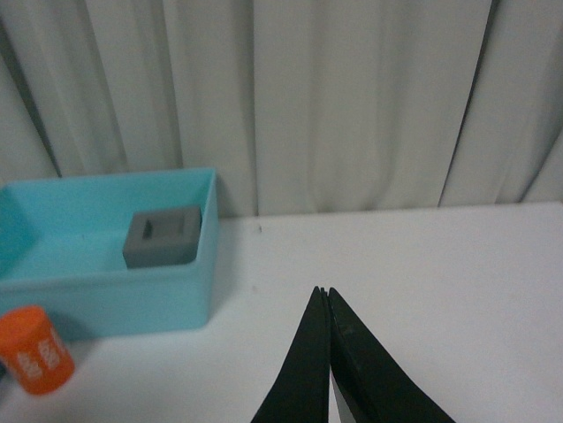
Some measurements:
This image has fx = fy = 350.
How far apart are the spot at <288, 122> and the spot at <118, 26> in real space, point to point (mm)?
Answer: About 247 millimetres apart.
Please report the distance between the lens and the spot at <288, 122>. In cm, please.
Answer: 51.2 centimetres.
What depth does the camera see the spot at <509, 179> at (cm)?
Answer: That's 60.8 centimetres.
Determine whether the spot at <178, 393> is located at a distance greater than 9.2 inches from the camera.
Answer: yes
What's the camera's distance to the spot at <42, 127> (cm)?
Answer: Around 52.6 centimetres.
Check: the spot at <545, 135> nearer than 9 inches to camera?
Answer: no
